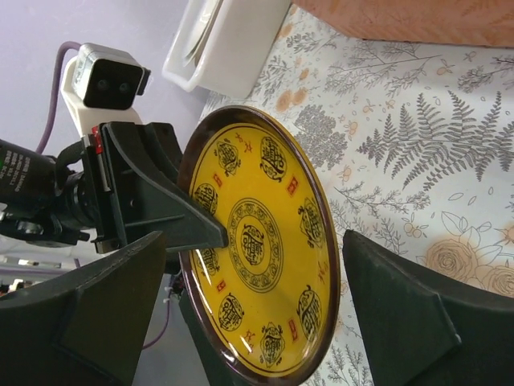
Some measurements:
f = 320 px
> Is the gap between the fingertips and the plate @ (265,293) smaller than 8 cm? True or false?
true
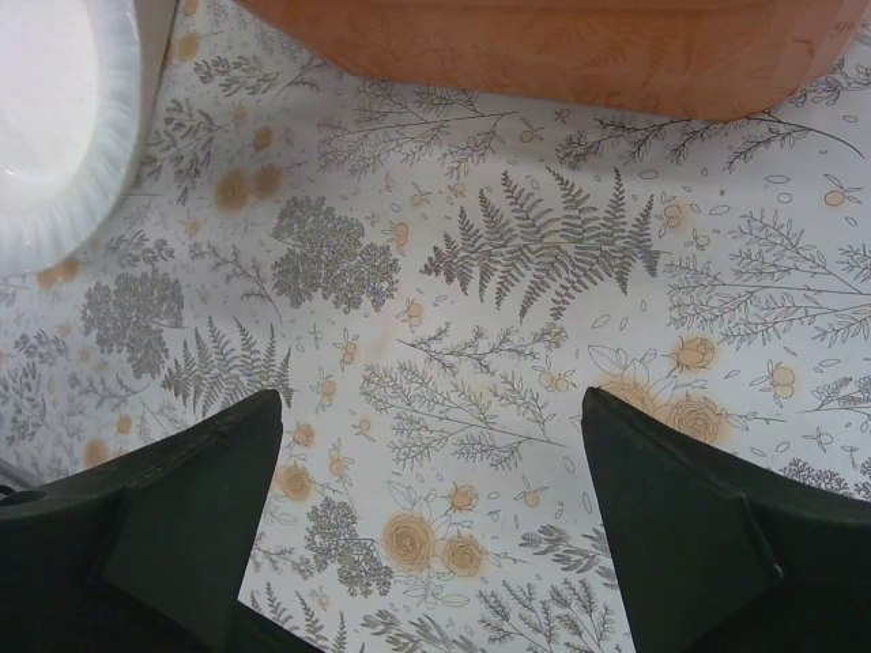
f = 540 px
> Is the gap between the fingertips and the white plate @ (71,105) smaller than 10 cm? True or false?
false
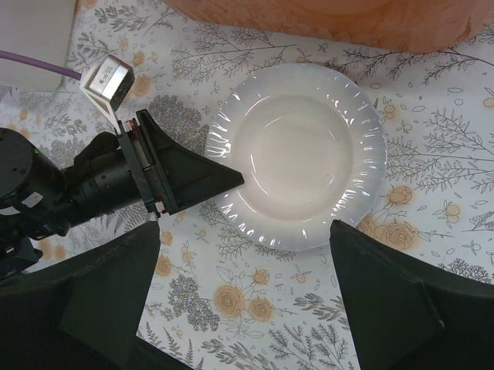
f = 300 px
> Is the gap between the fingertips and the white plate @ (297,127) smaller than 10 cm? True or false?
false
